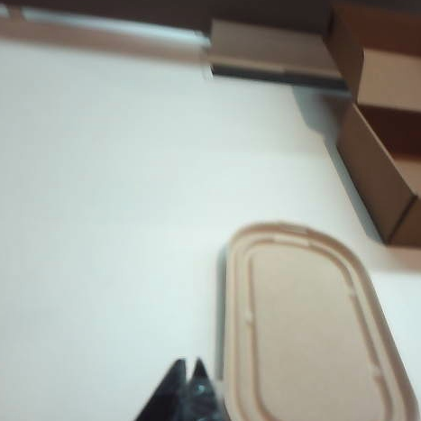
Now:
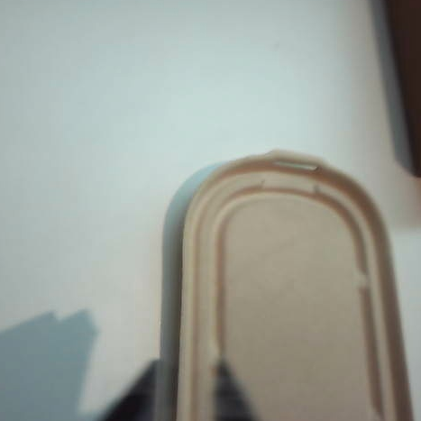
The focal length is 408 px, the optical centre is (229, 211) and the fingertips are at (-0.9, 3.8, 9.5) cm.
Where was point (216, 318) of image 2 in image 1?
[249, 301]
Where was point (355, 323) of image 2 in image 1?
[350, 314]
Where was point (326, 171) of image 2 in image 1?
[314, 232]
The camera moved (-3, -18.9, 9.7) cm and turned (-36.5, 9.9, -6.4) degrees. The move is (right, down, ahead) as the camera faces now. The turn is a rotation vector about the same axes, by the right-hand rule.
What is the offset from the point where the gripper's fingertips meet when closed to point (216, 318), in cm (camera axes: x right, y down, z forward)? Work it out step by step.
Same point in image 1: (249, 301)
Lens distortion: small
With the camera's turn undone = (249, 301) rotated by (36.5, -9.9, 6.4) degrees = (180, 26)
Parallax in y = 26 − 318 = -292 px
Pixels from centre = 26 − 211 = -185 px
Depth = (focal length × move down − pixels from centre × move ahead) ÷ parallax = (408 × (-18.9) − (-185) × 9.7) ÷ (-292) = (-7711.2 − (-1794.5)) ÷ (-292) = -5916.7 ÷ (-292) = 20.3 cm
Right of the camera = (x − centre x) × depth ÷ focal length = (216 − 229) × 20.3 ÷ 408 = -0.6 cm
Down from the camera = (y − centre y) × depth ÷ focal length = (318 − 211) × 20.3 ÷ 408 = 5.3 cm
From the fingertips = (right, down, depth) − fingertips = (-0.6, 5.3, 20.3) − (-0.9, 3.8, 9.5) = (0.3, 1.5, 10.8) cm
Between the fingers? no
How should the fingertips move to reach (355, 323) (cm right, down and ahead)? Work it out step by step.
Same point in image 1: (350, 314)
Lens distortion: small
With the camera's turn undone = (350, 314) rotated by (36.5, -9.9, 6.4) degrees = (280, 54)
Parallax in y = 54 − 323 = -269 px
Pixels from centre = 54 − 211 = -157 px
Depth = (focal length × move down − pixels from centre × move ahead) ÷ parallax = (408 × (-18.9) − (-157) × 9.7) ÷ (-269) = (-7711.2 − (-1522.9)) ÷ (-269) = -6188.3 ÷ (-269) = 23.0 cm
Right of the camera = (x − centre x) × depth ÷ focal length = (355 − 229) × 23.0 ÷ 408 = 7.1 cm
Down from the camera = (y − centre y) × depth ÷ focal length = (323 − 211) × 23.0 ÷ 408 = 6.3 cm
From the fingertips = (right, down, depth) − fingertips = (7.1, 6.3, 23.0) − (-0.9, 3.8, 9.5) = (8.0, 2.5, 13.5) cm
Between the fingers? no
